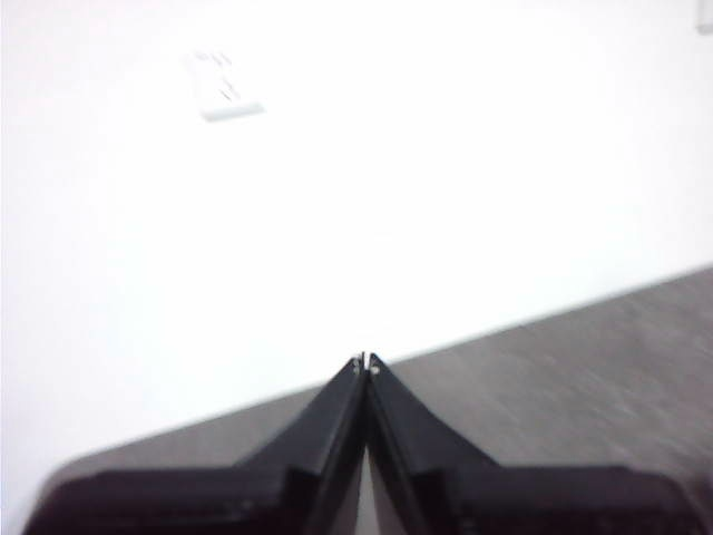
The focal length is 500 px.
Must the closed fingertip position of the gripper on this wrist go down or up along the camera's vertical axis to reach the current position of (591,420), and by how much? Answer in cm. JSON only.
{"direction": "down", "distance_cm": 18.2}

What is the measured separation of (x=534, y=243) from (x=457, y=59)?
1.180 ft

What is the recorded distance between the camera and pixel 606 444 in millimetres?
656

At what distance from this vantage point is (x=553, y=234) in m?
0.95

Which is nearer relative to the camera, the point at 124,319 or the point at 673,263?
the point at 124,319

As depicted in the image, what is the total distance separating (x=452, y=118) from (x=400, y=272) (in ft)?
0.88

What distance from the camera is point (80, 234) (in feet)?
2.33

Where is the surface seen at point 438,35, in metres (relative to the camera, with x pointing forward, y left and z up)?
(0.775, -0.112, 0.356)

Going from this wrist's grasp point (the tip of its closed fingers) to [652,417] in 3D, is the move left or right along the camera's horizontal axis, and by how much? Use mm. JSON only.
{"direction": "right", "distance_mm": 386}

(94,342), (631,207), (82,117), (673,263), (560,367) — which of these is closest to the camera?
(82,117)

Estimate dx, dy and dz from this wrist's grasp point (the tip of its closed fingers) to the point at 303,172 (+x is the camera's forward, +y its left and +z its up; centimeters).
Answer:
(64.3, 9.4, 17.4)

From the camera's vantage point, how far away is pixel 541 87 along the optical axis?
2.758 feet

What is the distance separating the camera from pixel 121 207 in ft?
2.36

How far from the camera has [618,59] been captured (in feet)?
2.83

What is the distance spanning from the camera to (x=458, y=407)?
0.77 m

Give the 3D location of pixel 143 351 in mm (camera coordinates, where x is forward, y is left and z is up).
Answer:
(778, 339, -128)

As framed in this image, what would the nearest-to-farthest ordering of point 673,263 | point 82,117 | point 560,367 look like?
point 82,117 < point 560,367 < point 673,263

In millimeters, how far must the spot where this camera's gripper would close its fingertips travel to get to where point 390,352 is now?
805

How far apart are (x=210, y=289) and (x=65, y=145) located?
27.6 cm

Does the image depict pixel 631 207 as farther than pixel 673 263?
No

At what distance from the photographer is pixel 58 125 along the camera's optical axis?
2.237 ft

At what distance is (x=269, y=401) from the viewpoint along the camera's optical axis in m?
0.85

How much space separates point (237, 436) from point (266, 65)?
55.7 centimetres

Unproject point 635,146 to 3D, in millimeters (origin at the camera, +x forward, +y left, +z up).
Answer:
(933, -496, 223)

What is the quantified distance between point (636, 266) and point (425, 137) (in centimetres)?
54.8

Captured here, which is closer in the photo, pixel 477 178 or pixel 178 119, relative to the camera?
pixel 178 119

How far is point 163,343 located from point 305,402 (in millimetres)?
244
